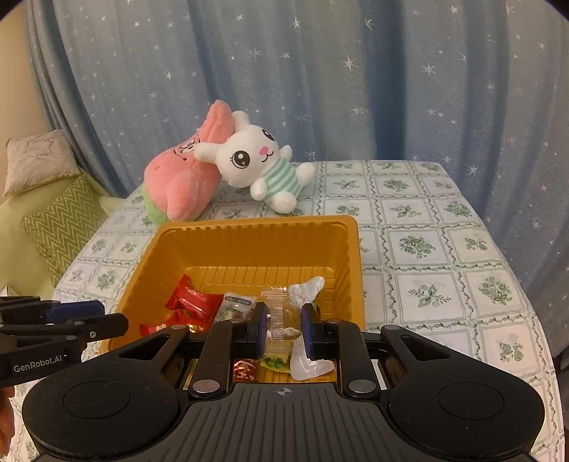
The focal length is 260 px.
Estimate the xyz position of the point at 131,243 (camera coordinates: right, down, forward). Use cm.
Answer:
(-30.2, -0.5, 46.6)

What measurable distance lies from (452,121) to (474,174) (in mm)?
178

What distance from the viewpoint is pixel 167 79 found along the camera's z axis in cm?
65.0

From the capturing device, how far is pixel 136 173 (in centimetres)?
107.8

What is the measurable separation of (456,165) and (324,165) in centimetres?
34.6

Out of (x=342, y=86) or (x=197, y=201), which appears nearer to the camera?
(x=197, y=201)

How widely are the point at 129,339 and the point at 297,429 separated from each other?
294 millimetres

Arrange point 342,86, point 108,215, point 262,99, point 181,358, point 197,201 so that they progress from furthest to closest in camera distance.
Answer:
point 108,215 > point 262,99 > point 342,86 > point 197,201 > point 181,358

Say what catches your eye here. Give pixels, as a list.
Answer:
- clear-wrapped snack (282, 313)

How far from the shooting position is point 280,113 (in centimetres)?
63.9

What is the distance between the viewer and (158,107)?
0.735m

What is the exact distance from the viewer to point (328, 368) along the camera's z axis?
234mm

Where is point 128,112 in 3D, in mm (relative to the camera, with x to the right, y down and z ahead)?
(-600, -518, 805)

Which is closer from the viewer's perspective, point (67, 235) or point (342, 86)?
point (342, 86)

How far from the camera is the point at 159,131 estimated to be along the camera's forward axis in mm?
809

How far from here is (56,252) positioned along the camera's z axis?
85.2cm

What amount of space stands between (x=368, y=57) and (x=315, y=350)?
21.72 inches

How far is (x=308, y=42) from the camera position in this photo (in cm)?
46.3
